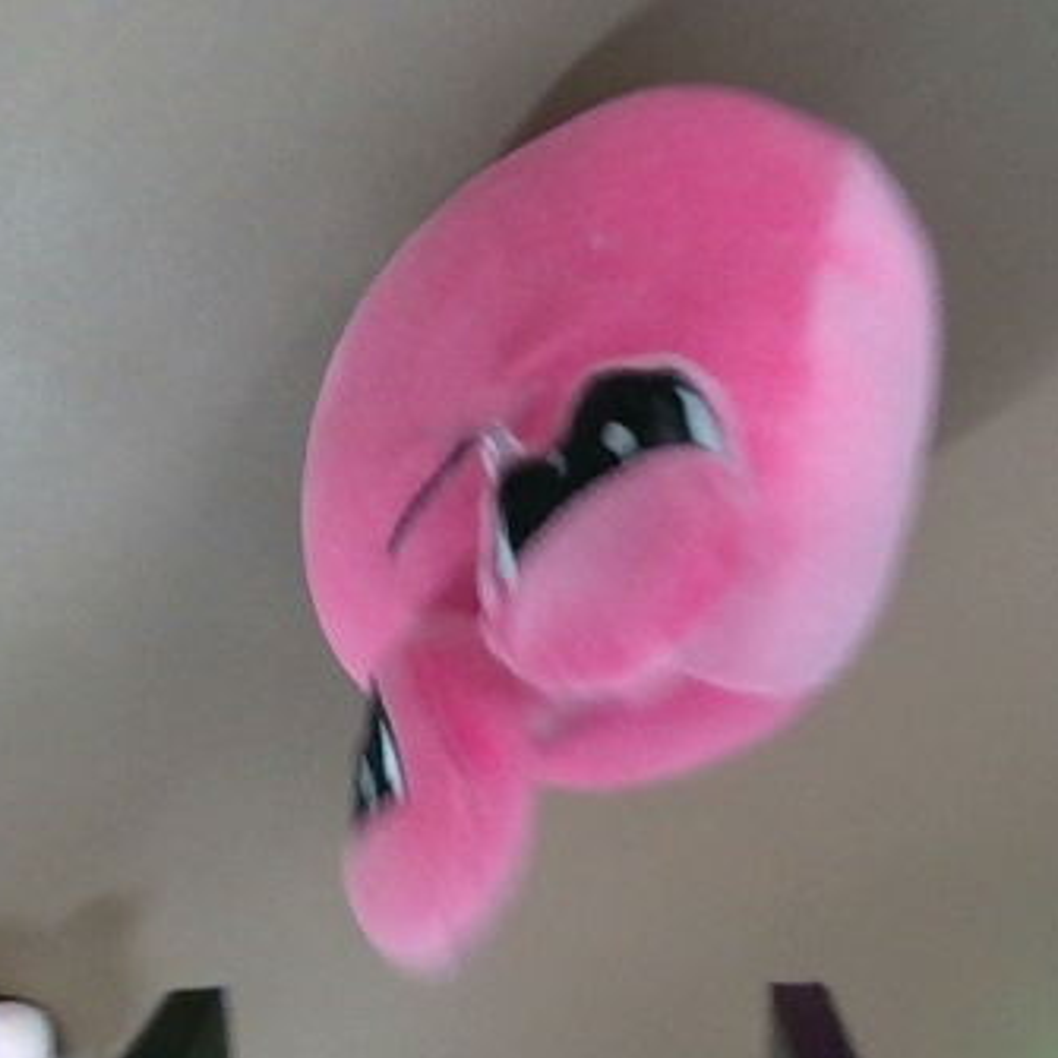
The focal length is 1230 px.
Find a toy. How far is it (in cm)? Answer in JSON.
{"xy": [636, 513], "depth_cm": 21.0}
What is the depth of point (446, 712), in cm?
23.6
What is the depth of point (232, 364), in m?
0.389
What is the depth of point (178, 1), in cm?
32.4
